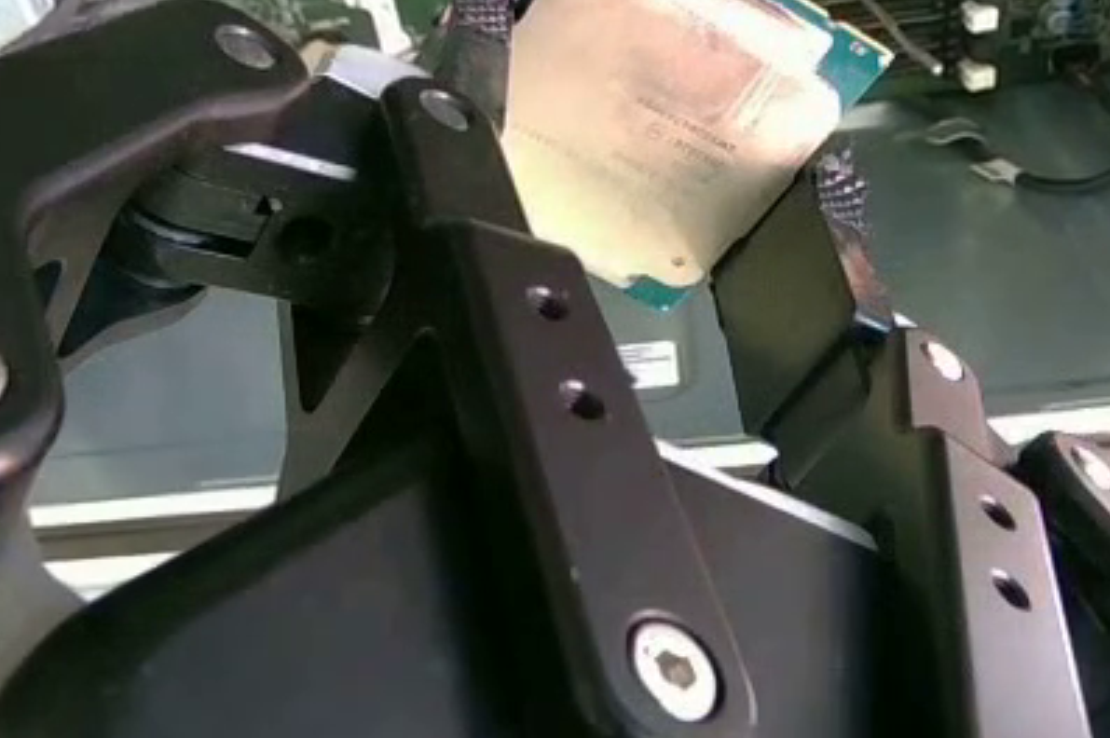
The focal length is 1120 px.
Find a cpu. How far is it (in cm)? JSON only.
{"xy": [683, 85], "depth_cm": 14.3}
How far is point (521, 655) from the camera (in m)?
0.07
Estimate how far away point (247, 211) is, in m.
0.10
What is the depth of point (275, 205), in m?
0.10
